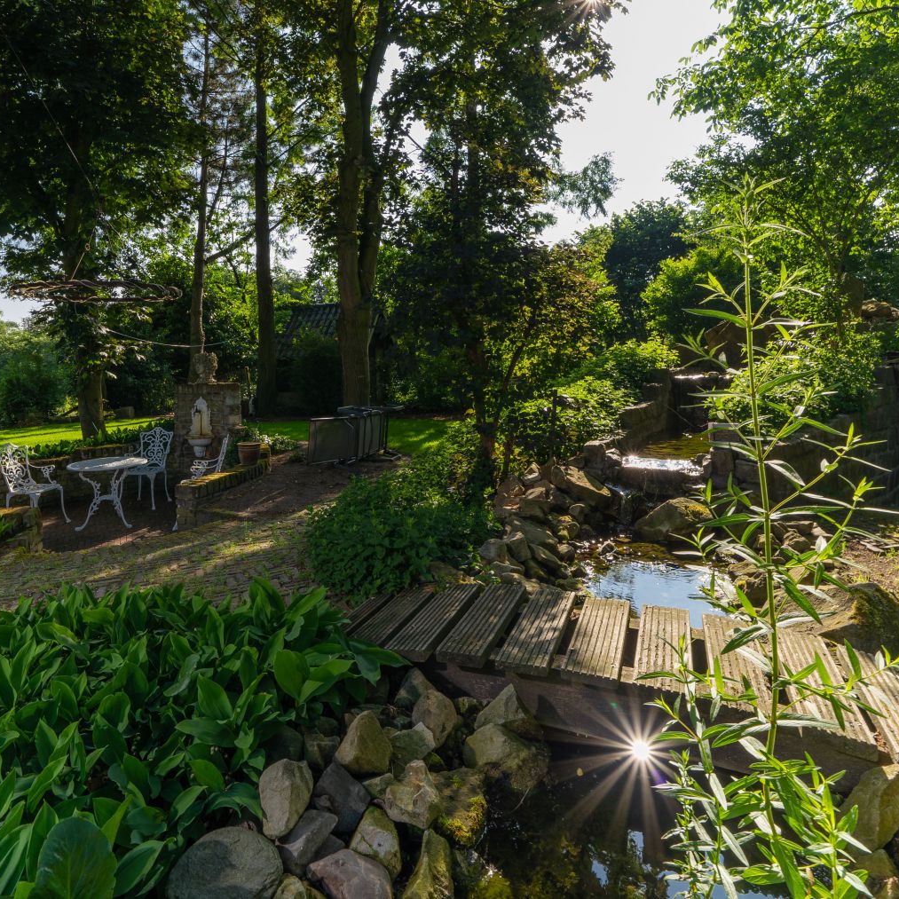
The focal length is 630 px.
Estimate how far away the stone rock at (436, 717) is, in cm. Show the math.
Edges: (419, 697), (453, 731)
Physical size ≈ 24.0 cm
Size in pixels = √((453 − 419)² + (731 − 697)²) = 48 px
Depth = focal length × physical size ÷ size in pixels = 630 × 24.0 ÷ 48 = 315.0 cm
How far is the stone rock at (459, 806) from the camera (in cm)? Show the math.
Edges: (462, 767), (466, 846)
Physical size ≈ 34.5 cm
Size in pixels = √((466 − 462)² + (846 − 767)²) = 79 px
Depth = focal length × physical size ÷ size in pixels = 630 × 34.5 ÷ 79 = 275.1 cm
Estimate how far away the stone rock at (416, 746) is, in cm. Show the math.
Edges: (392, 751), (433, 735)
Physical size ≈ 20.7 cm
Size in pixels = √((433 − 392)² + (751 − 735)²) = 44 px
Depth = focal length × physical size ÷ size in pixels = 630 × 20.7 ÷ 44 = 296.4 cm
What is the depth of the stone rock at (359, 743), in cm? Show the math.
Edges: (364, 710), (364, 776)
Physical size ≈ 28.6 cm
Size in pixels = 776 − 710 = 66 px
Depth = focal length × physical size ÷ size in pixels = 630 × 28.6 ÷ 66 = 273.0 cm
